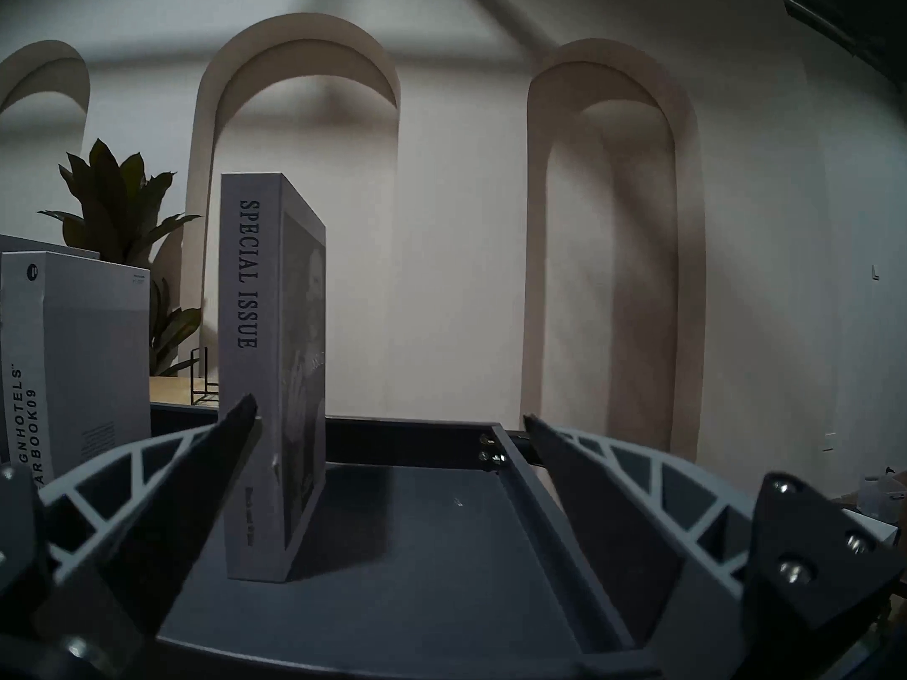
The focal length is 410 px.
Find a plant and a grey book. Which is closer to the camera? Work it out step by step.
Plant: at (119, 226), depth ≈ 128.1 cm
Grey book: at (273, 240), depth ≈ 25.1 cm
Compare the depths: 25.1 < 128.1
Answer: grey book
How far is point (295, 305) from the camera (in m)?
0.30
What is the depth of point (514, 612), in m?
0.23
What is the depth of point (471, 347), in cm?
151.0
